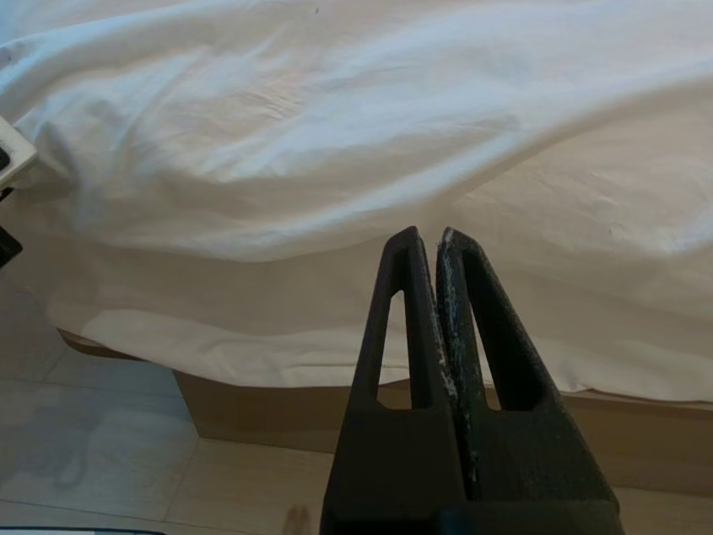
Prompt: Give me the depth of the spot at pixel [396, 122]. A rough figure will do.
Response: 35 cm.

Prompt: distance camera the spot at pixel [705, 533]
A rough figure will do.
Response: 68 cm.

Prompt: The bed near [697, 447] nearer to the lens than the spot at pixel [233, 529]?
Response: Yep.

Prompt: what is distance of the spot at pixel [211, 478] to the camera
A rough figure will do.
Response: 78 cm.

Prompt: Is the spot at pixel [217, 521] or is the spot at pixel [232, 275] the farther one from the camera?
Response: The spot at pixel [217, 521].

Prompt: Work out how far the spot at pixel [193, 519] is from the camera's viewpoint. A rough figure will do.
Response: 75 cm.

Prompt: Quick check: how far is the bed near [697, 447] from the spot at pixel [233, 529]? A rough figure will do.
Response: 59 cm.

